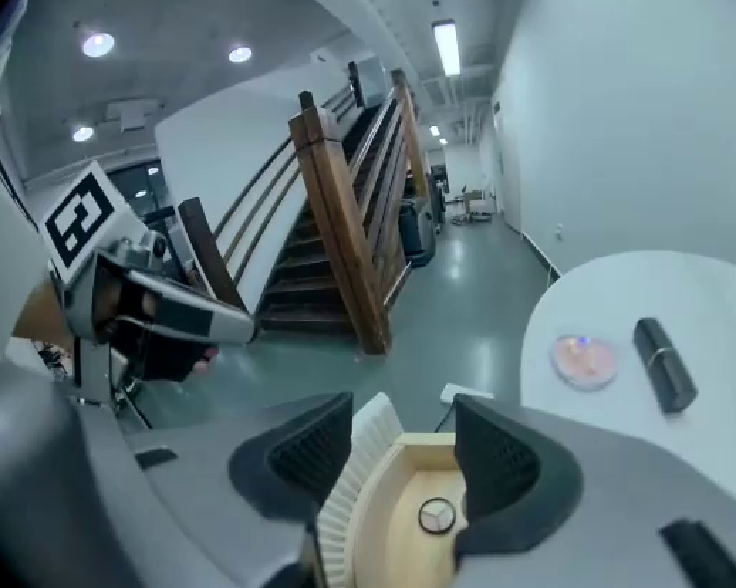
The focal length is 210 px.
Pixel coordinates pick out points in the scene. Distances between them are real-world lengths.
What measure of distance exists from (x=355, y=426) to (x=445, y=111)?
5.297 metres

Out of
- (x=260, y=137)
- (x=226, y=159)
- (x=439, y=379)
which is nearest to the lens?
(x=439, y=379)

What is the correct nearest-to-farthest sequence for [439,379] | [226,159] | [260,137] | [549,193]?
[439,379] → [549,193] → [226,159] → [260,137]

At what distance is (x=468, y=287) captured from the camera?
5.467ft

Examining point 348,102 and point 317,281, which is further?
point 348,102

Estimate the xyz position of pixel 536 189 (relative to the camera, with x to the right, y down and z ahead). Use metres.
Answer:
(1.536, -0.995, 1.503)

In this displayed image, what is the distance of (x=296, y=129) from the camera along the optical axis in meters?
0.794

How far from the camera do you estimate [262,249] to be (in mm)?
2183

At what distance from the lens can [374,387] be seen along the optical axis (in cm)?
109.5

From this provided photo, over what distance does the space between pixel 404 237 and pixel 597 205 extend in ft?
5.630

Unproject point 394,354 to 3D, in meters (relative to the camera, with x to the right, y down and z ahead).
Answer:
(0.154, 0.367, 1.267)

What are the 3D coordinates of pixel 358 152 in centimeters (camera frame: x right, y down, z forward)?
(-7.9, -85.5, 117.3)

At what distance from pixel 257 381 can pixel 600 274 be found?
5.751 ft

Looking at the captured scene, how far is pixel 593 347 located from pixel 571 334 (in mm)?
21

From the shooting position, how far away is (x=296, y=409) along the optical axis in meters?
0.077

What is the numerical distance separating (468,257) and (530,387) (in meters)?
2.378

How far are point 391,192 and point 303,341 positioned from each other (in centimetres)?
152.7

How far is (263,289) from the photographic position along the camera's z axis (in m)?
2.164

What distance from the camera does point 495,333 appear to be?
3.704 ft

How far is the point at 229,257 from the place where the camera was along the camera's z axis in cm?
187.4

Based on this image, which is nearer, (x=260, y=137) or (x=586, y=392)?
(x=586, y=392)

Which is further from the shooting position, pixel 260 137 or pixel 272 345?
pixel 260 137

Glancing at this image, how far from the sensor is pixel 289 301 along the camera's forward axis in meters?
2.017
